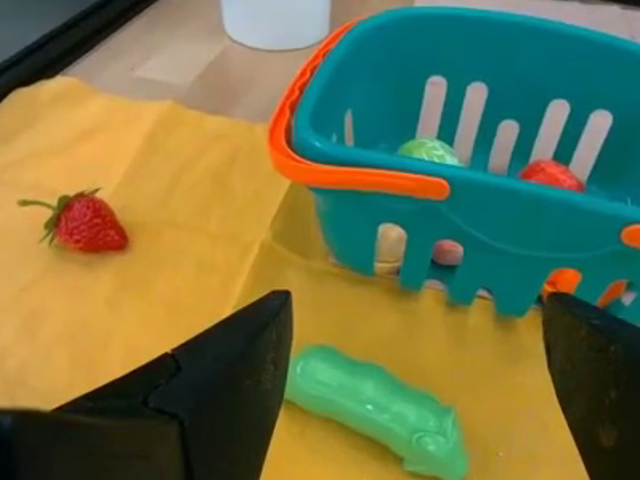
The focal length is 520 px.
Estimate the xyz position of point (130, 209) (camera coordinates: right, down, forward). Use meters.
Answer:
(-0.111, -0.018, 0.317)

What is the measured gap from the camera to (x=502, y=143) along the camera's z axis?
33.5 cm

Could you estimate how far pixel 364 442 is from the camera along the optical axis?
222 mm

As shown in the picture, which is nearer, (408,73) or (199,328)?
(199,328)

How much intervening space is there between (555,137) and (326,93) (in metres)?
0.16

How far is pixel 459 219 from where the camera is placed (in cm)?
20.5

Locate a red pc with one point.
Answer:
(549, 175)

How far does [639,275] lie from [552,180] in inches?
4.29

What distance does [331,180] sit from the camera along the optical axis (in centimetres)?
20.4

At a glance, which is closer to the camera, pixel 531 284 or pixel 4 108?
pixel 531 284

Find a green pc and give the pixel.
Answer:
[429, 150]

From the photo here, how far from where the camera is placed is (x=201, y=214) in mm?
314

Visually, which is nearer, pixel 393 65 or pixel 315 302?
pixel 315 302

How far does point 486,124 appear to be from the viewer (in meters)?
0.33

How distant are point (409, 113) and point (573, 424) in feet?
0.91

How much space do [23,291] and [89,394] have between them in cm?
24.8

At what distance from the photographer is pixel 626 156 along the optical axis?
30.3 centimetres

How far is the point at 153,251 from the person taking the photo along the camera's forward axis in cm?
29.6

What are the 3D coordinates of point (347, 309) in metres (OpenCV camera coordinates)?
(0.015, 0.035, 0.267)
